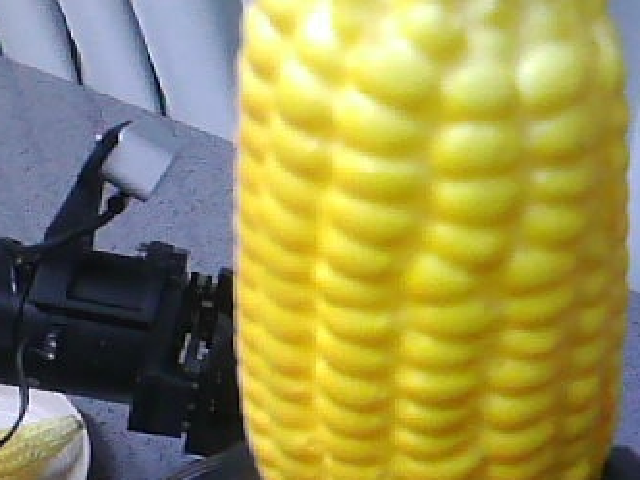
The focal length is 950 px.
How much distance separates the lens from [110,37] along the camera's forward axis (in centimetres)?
95.2

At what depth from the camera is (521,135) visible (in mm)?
78

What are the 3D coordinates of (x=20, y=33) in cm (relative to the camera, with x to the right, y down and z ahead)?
(-30.8, -21.4, 105.8)

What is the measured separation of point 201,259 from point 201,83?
195 mm

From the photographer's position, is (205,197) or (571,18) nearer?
(571,18)

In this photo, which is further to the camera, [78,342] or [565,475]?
[78,342]

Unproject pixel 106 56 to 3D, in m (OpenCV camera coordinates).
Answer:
(-0.205, -0.179, 0.979)

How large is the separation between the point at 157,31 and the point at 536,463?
2.771 feet

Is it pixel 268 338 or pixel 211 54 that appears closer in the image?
pixel 268 338

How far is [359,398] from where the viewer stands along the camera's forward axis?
0.292 ft

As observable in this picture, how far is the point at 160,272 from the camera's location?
427 mm

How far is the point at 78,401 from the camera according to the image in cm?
69.9

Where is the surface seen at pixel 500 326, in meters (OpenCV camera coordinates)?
(0.016, 0.008, 0.084)

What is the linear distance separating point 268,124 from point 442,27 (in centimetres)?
1.8

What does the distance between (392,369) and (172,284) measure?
1.141ft

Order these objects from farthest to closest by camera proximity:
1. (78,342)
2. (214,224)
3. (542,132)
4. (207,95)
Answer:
(207,95), (214,224), (78,342), (542,132)

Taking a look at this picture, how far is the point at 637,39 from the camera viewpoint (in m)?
0.597

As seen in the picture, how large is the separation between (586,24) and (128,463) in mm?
610

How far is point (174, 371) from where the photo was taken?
0.412 meters

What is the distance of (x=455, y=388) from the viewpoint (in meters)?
0.086

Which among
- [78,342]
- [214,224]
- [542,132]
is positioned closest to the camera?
[542,132]

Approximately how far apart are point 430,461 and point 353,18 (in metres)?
0.041

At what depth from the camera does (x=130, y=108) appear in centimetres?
99.9
